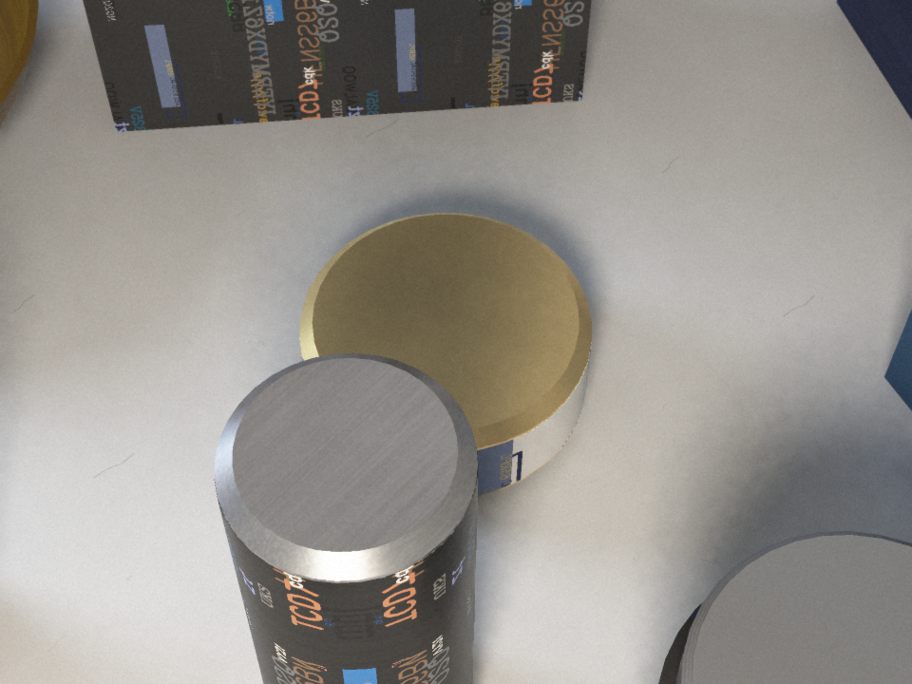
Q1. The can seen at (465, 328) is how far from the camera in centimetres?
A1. 45 cm

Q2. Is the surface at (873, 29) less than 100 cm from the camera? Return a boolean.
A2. True

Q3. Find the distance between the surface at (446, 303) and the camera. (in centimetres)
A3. 46 cm

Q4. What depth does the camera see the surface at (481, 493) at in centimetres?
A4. 46 cm

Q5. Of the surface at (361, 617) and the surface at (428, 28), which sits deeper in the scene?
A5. The surface at (428, 28)

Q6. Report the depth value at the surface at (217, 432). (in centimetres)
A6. 47 cm

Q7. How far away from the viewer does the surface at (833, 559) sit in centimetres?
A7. 33 cm

